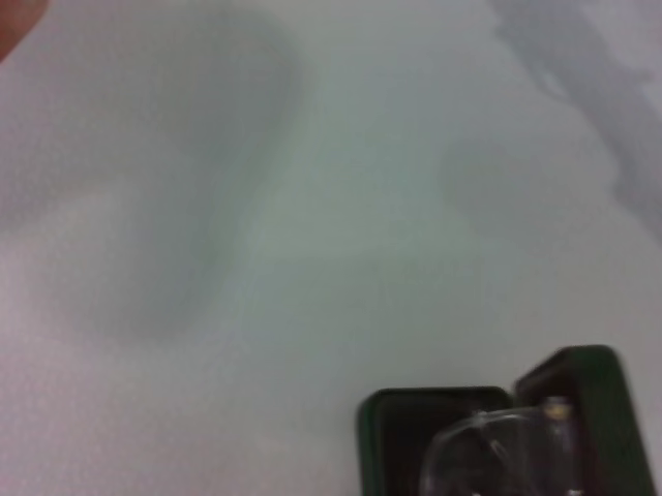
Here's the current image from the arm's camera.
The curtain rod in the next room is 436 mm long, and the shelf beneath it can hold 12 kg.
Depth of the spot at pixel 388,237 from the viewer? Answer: 293 millimeters
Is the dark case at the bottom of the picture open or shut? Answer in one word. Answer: Open
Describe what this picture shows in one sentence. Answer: A blurry view of a pale surface with soft shadows on it, and a dark green hinged case with a clear object inside at the lower right.
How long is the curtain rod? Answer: The curtain rod is 436 mm long.
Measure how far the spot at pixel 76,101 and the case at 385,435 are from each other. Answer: 190 millimeters
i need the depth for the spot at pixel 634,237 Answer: 341 millimeters
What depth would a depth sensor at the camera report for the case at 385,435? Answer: 234 millimeters
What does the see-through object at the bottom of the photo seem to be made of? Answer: It seems to be made of clear plastic or glass.
